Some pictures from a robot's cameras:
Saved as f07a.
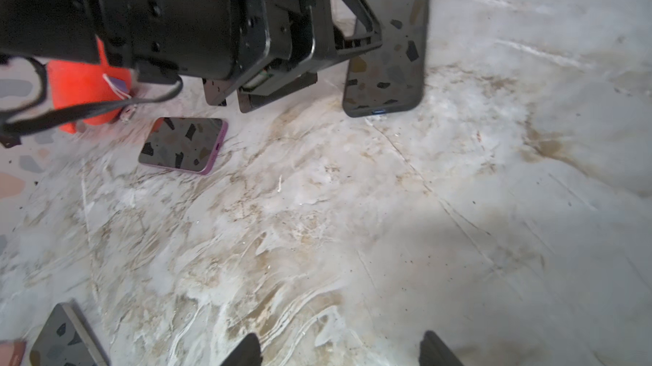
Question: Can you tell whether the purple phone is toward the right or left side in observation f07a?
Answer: left

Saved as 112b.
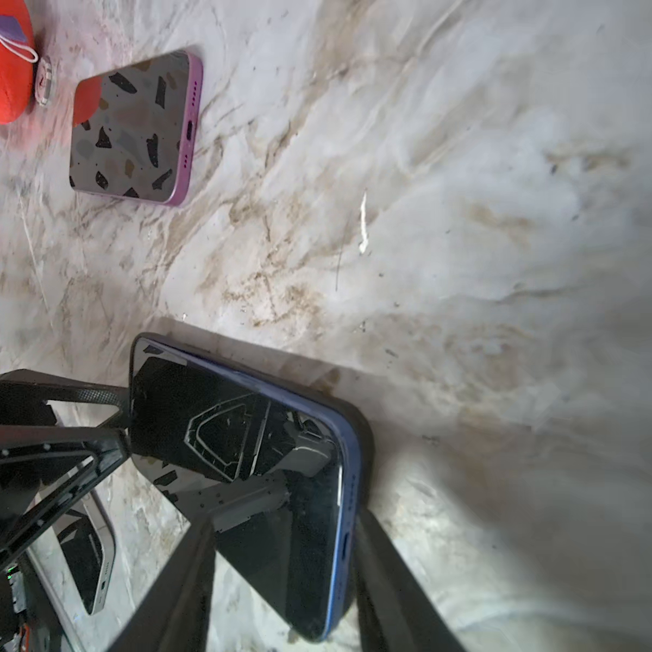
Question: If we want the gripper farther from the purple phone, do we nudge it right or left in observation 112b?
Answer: right

